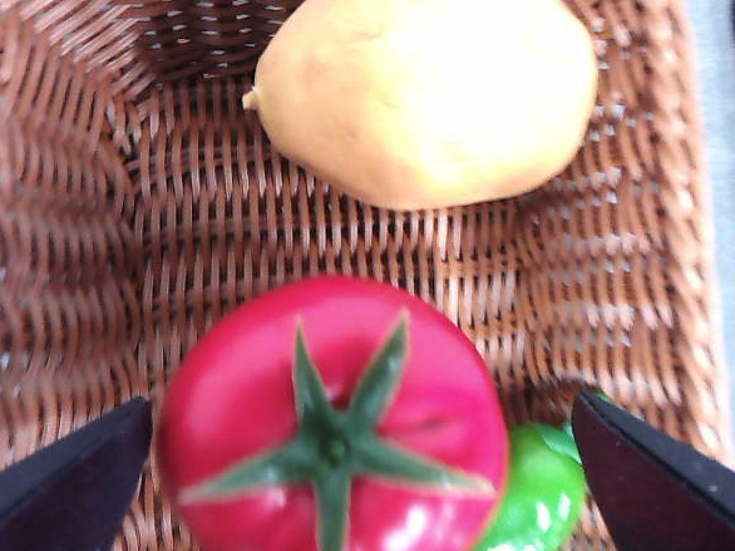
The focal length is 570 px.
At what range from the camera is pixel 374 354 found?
120mm

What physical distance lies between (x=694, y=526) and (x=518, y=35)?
112mm

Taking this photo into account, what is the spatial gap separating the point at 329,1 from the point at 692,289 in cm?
12.0

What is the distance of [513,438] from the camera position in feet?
0.563

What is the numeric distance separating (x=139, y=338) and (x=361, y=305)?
9.8cm

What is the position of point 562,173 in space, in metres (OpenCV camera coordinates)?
(0.062, -0.033, 0.183)

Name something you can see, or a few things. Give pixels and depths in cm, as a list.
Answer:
- orange-yellow fruit (437,84): 13.5 cm
- green pepper (531,503): 16.5 cm

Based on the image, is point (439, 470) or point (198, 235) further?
point (198, 235)

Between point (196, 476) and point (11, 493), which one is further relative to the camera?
point (196, 476)

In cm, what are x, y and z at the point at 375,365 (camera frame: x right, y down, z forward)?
(0.2, 1.9, 11.8)

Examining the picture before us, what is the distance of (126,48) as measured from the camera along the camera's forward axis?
176 mm

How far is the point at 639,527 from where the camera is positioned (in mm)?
97

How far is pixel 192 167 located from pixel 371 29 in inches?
3.39

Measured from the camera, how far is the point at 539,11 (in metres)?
0.143

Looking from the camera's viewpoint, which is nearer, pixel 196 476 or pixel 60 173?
pixel 196 476

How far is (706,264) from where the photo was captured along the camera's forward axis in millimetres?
156

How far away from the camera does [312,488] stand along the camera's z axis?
10.9 cm

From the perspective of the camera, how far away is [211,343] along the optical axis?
0.122 meters
